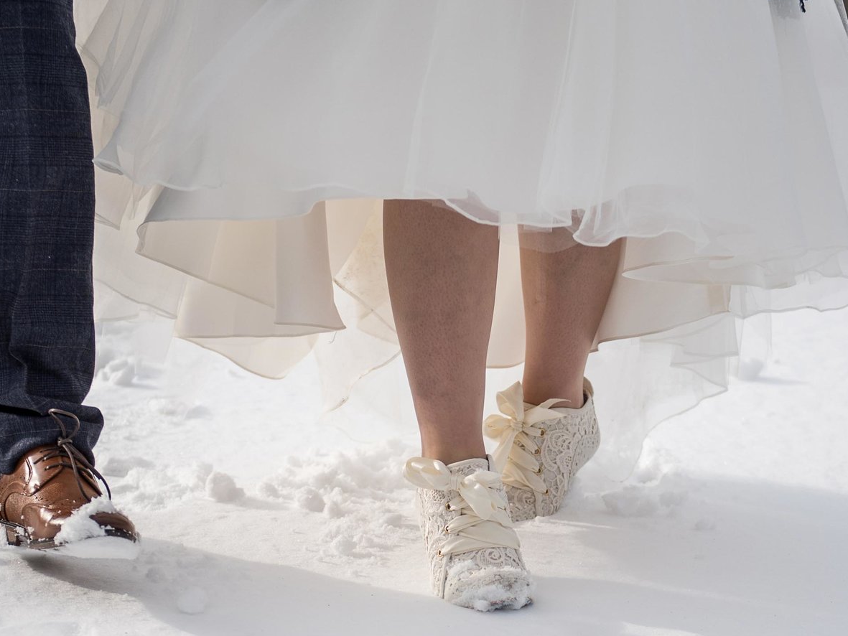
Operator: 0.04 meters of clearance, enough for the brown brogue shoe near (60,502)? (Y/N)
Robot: N
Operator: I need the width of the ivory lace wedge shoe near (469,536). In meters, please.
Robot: about 0.083 meters
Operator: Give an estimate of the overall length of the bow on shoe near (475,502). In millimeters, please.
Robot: about 131 millimeters
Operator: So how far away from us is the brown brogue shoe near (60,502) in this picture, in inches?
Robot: about 82.5 inches
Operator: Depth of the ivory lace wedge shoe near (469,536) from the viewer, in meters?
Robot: about 2.114 meters
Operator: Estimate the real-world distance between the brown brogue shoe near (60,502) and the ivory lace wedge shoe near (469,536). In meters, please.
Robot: about 0.392 meters
